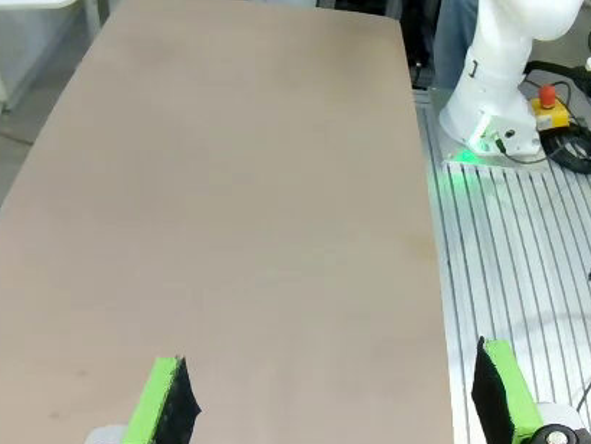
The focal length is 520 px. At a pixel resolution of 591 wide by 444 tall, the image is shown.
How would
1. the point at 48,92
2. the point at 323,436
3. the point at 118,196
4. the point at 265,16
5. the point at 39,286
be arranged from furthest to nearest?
the point at 48,92 → the point at 265,16 → the point at 118,196 → the point at 39,286 → the point at 323,436

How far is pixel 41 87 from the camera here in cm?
217.7

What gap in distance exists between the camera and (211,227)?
0.671 m

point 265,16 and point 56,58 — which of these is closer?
point 265,16

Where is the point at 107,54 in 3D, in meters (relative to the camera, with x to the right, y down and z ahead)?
(-0.348, -0.310, 0.894)

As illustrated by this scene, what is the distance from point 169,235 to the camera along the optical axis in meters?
0.656

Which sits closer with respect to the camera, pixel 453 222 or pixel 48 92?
pixel 453 222

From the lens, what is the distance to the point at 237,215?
0.689m

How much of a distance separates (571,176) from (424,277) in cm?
59.0

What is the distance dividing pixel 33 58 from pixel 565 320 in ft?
7.728

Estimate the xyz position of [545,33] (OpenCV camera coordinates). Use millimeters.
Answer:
(424, -313, 775)

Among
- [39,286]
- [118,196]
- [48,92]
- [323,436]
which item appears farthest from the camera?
[48,92]

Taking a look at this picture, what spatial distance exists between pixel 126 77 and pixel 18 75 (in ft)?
5.200

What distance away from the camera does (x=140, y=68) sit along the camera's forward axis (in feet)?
2.862

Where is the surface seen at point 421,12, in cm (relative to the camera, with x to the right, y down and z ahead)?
(62.2, -101.8, 236.8)

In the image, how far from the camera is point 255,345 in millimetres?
576

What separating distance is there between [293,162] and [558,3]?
50.9 cm

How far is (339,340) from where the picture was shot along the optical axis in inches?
23.22

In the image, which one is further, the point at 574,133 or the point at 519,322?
the point at 574,133

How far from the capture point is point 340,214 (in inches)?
27.80

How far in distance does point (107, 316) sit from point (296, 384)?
0.755 ft

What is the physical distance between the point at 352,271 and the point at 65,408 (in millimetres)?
377

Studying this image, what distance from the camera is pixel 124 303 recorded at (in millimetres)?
589
